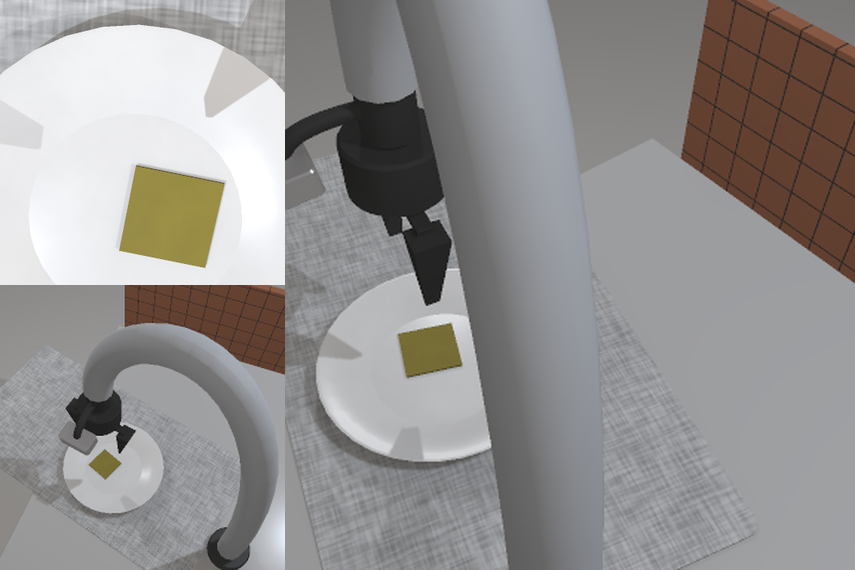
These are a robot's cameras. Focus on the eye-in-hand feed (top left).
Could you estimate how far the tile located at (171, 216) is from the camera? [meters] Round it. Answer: 0.26 meters.
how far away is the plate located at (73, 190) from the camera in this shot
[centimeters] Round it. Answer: 26 centimeters.
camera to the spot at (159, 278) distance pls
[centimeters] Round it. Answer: 27 centimeters.
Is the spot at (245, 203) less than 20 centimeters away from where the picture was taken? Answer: Nope.
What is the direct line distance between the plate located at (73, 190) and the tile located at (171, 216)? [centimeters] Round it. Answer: 6 centimeters.
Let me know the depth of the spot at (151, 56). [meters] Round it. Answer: 0.24 meters.
